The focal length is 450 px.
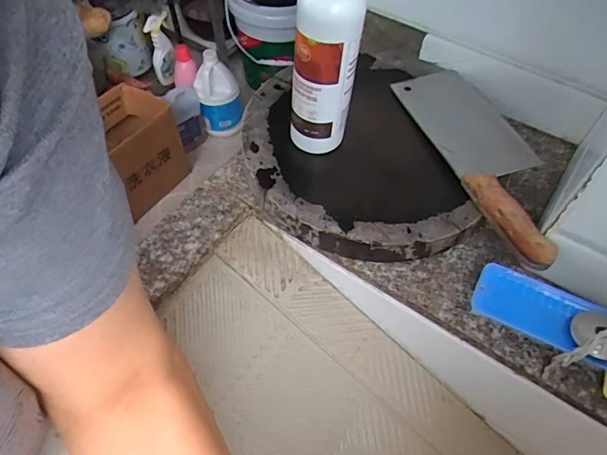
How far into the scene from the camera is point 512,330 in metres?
0.439

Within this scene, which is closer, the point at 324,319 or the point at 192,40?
the point at 324,319

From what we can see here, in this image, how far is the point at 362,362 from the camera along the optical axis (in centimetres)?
52.8

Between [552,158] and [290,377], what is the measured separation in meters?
0.444

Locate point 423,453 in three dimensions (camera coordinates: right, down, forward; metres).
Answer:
(0.139, 0.262, 0.519)

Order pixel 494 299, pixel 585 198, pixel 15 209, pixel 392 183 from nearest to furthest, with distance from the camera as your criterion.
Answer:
pixel 15 209
pixel 585 198
pixel 494 299
pixel 392 183

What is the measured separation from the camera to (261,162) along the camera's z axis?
20.44 inches

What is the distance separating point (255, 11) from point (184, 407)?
59.04 inches

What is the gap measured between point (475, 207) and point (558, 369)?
177 millimetres

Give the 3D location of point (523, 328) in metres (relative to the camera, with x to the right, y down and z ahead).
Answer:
(0.208, 0.095, 0.422)

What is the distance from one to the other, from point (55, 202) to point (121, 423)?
0.474ft

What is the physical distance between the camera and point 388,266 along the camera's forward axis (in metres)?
0.481

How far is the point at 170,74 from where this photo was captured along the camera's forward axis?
168.7 cm

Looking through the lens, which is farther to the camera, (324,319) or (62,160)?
(324,319)

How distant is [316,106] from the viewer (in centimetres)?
47.1

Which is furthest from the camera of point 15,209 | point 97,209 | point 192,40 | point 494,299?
point 192,40

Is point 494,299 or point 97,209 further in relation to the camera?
point 494,299

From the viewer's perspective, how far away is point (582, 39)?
923mm

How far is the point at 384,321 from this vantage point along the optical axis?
0.540 meters

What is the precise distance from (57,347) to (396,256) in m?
0.346

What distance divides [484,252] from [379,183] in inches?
5.53

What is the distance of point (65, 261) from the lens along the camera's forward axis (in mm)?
179

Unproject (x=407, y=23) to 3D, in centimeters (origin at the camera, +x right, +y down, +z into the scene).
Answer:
(14.9, -29.3, 64.3)
